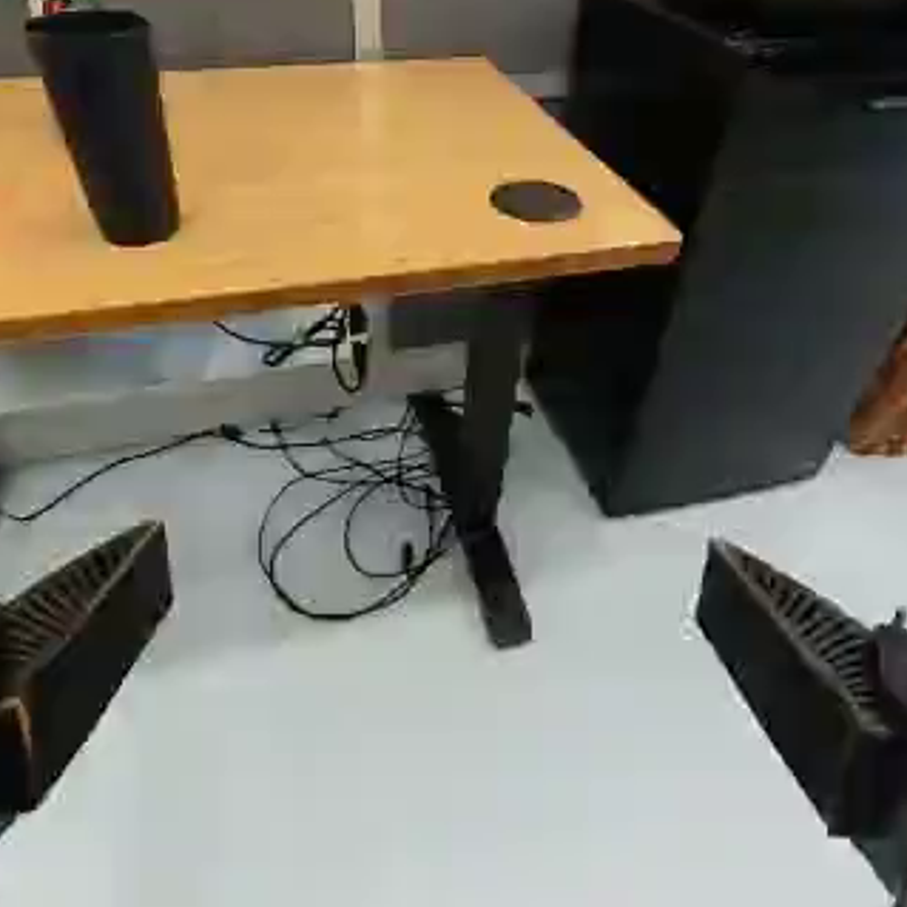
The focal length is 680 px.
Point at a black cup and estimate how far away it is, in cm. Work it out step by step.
Pixel: (95, 55)
Opposite edges: (63, 135), (164, 116)
Size in the image = sqrt((164 - 63)^2 + (135 - 116)^2) = 103 px
Physical size: about 7.7 cm
Depth = focal length * physical size / size in the image = 680 * 7.7 / 103 = 50.8 cm
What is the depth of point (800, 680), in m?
0.133
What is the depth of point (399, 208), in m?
0.668
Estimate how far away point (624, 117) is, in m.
1.013
